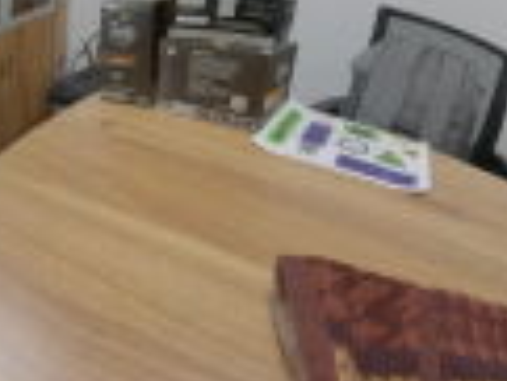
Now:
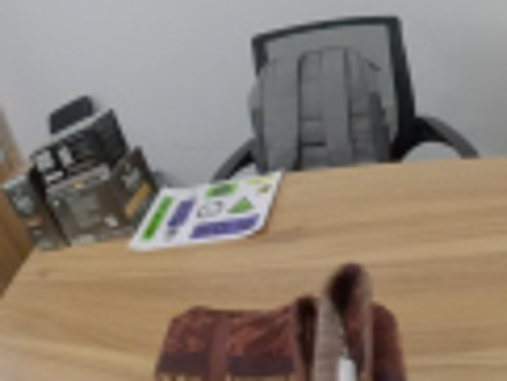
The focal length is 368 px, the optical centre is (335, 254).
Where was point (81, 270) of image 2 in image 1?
[173, 139]
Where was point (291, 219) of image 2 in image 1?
[449, 196]
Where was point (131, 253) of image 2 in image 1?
[256, 148]
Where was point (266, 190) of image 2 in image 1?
[414, 155]
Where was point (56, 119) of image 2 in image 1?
out of view
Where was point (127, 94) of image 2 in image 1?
out of view
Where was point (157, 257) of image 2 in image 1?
[292, 166]
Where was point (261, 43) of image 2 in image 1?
[386, 17]
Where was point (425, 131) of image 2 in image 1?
[495, 167]
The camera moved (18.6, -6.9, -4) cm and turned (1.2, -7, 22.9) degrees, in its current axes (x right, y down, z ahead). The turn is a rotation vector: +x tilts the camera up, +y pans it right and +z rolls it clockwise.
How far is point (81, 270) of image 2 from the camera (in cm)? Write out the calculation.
Same point in image 1: (173, 139)
Lens distortion: too large to triangulate
Estimated depth: about 41.4 cm
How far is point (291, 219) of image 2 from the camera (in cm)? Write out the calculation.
Same point in image 1: (449, 196)
Lens distortion: small
With the camera's turn undone = (449, 196) rotated by (-1.2, 7, -22.9) degrees = (467, 151)
Parallax in x = 467 - 291 = 176 px
Pixels from centre = 467 - 335 = 132 px
Depth = (focal length * move right - pixels from centre * move ahead) / parallax = (368 * 18.6 - 132 * (-4)) / 176 = (6844.8 - (-528)) / 176 = 7372.8 / 176 = 41.9 cm
